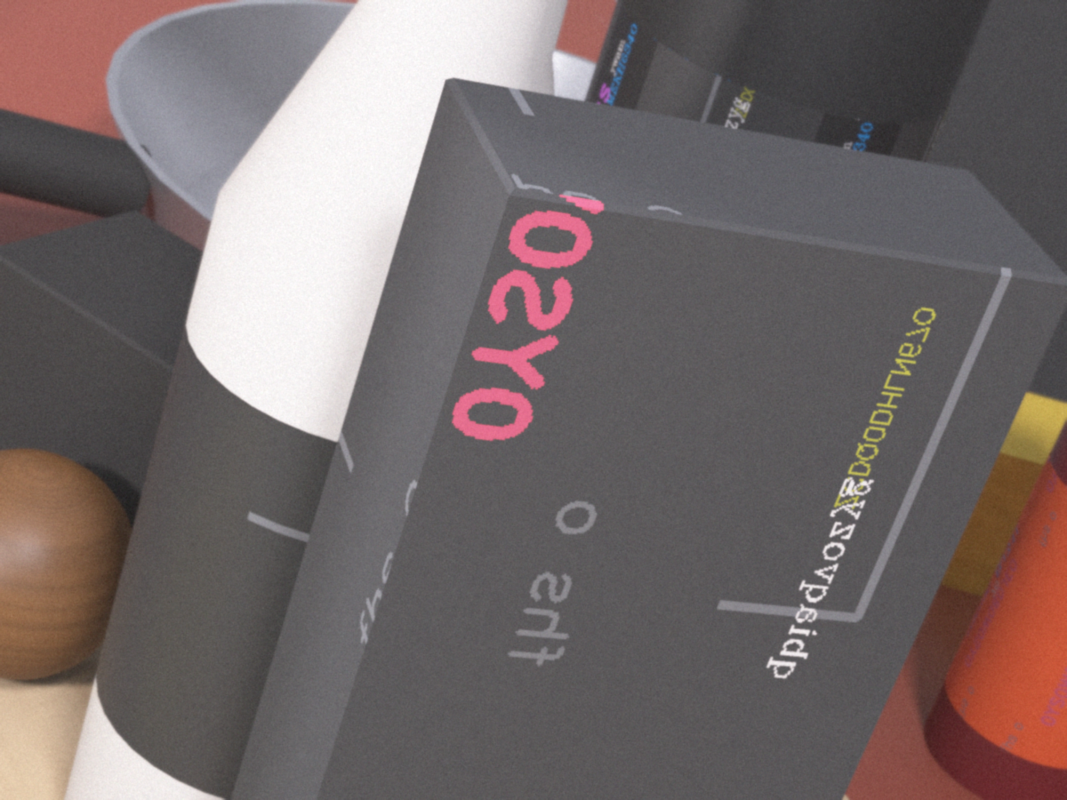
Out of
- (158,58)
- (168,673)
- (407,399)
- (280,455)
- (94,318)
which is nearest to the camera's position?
(407,399)

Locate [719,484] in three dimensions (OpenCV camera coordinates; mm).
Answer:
(26, 12, 322)

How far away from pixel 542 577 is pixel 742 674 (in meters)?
0.039

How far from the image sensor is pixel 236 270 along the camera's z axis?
1.216 ft

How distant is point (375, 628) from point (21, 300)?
204mm

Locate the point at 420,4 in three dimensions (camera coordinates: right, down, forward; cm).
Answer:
(-1.7, -6.1, 35.4)

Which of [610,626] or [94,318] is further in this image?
[94,318]

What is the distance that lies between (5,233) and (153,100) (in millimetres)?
66

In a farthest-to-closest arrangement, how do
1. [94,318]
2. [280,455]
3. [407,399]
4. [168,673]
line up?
[94,318], [168,673], [280,455], [407,399]

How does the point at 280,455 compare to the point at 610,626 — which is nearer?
the point at 610,626

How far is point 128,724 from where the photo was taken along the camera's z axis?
16.13 inches

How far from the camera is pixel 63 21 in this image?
807 mm

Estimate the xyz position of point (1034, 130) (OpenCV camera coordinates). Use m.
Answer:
(0.245, -0.132, 1.134)

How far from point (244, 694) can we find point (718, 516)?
0.355ft

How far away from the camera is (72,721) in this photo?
0.476 meters

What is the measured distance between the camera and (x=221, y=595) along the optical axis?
0.389m

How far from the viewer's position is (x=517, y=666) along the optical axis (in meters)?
0.330

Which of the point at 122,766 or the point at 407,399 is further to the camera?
the point at 122,766

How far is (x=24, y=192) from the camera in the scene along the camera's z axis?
60.8cm

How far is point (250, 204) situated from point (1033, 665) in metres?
0.249

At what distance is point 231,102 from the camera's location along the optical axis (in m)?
0.738

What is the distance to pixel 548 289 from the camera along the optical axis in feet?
0.979

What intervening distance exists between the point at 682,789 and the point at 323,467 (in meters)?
0.078
